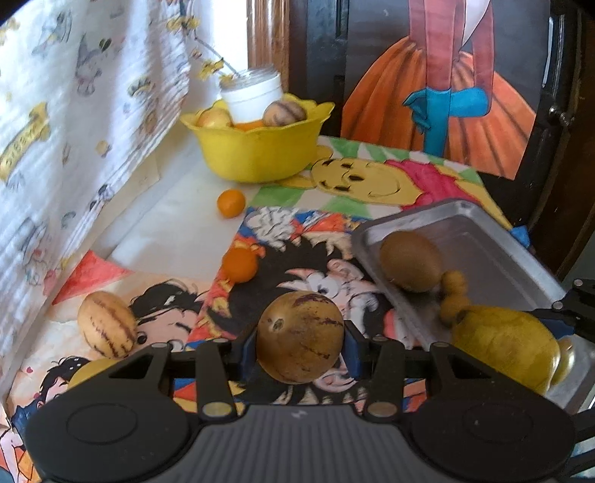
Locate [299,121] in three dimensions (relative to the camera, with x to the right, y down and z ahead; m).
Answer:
(0.002, -0.142, 0.313)

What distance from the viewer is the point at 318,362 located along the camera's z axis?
0.118 meters

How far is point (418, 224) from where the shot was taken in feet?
1.029

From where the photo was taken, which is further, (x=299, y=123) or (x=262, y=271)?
(x=299, y=123)

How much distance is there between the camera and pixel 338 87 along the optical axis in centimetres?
64.3

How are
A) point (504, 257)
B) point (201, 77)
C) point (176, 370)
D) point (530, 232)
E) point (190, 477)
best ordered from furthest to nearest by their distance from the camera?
1. point (530, 232)
2. point (201, 77)
3. point (504, 257)
4. point (176, 370)
5. point (190, 477)

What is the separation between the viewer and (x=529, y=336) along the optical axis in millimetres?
91

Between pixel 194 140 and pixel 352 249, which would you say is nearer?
pixel 352 249

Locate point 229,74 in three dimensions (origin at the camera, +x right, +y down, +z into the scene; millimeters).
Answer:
(-96, -238, 339)

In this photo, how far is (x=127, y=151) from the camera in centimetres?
25.4

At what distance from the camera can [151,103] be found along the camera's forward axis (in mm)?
270

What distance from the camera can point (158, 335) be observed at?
0.667 ft

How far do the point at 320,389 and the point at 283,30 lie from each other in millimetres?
531

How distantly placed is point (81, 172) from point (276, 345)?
0.785 ft

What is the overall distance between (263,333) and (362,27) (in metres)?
0.717

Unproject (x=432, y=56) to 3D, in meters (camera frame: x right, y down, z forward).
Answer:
(0.337, -0.477, 0.539)

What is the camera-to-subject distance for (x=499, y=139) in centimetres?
63.5

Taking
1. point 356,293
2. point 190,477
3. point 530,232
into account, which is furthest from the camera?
point 530,232

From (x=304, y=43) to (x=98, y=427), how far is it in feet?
2.503

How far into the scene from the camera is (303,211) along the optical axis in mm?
333

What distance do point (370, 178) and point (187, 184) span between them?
27.8 centimetres

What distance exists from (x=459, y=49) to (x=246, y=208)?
2.232 feet
